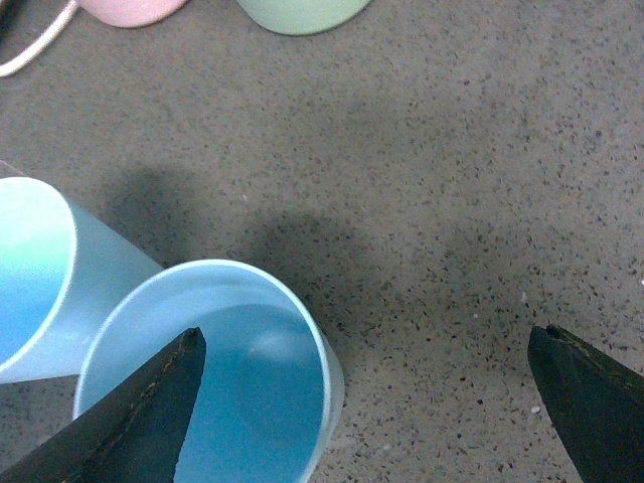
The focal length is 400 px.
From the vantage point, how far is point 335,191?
21.4 cm

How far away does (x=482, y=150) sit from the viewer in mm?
203

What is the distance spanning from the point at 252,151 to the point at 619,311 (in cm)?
19.8

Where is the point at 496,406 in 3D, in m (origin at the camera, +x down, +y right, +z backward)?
(0.067, 0.073, -0.167)

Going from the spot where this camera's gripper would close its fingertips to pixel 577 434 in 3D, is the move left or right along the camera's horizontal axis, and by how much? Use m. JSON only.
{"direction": "right", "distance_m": 0.046}

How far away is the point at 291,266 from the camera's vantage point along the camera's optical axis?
20.7 centimetres

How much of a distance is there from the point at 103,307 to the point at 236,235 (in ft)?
0.28

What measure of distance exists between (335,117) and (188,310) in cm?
13.9

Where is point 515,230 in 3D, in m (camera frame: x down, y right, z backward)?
(-0.007, 0.091, -0.187)

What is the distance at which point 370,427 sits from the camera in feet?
0.57

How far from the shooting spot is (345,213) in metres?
0.21

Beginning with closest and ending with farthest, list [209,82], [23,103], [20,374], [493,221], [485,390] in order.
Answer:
[20,374] < [485,390] < [493,221] < [209,82] < [23,103]

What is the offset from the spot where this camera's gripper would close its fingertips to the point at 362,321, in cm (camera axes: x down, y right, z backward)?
(1.3, 1.1, -9.0)

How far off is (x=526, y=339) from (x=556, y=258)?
4.0 centimetres

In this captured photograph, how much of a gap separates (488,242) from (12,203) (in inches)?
7.90

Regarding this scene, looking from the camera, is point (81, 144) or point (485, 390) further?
point (81, 144)

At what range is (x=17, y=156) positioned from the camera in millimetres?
276

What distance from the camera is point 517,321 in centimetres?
17.5

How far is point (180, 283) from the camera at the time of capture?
0.438ft

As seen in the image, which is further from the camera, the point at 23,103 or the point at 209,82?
the point at 23,103

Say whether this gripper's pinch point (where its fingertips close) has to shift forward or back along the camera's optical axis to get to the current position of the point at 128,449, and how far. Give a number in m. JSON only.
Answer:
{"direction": "back", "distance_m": 0.033}

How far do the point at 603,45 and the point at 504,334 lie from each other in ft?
0.53

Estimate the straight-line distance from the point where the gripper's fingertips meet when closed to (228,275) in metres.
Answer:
0.05

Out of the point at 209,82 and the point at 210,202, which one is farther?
the point at 209,82

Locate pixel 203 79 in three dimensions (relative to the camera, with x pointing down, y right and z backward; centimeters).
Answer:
(-10.9, -7.8, -26.0)

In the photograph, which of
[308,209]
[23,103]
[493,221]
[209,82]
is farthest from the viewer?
[23,103]

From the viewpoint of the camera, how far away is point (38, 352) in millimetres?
127
